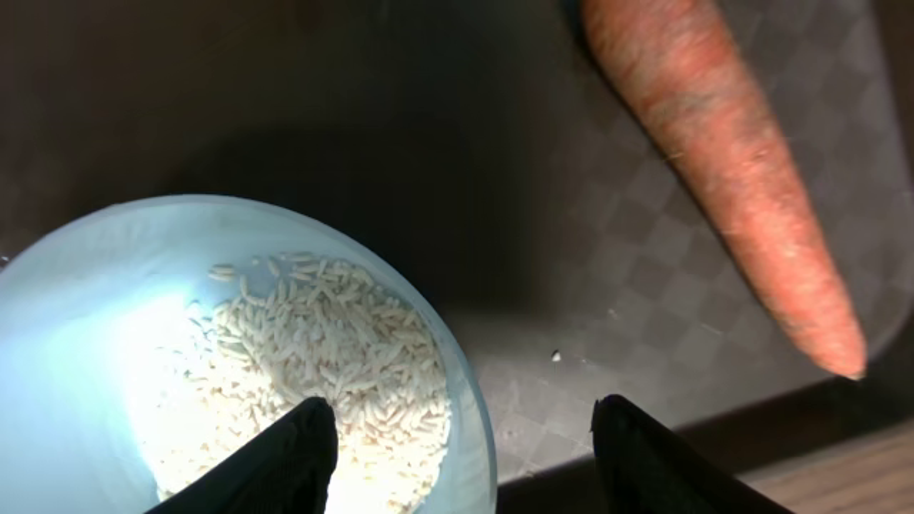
Prompt: Robot, how far forward along the gripper's axis is the carrot from your fingertips (millimeters)? A rough figure will do.
Response: 48 mm

Prompt: Looking at the image, is the bowl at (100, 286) situated on the gripper's left or right?
Response: left

Prompt: Which direction and how far sideways to align the fingertips with the carrot (millimeters)? A rough figure will do.
Response: 48 mm to the right

Prompt: How much farther forward along the gripper's pointing direction is the bowl than the fingertips (millimeters)? A rough figure will do.
Response: 26 mm

Prompt: Homework: in the wrist camera image, how far above or below the gripper axis is the carrot (millimeters)? A rough figure will do.
Response: 70 mm up

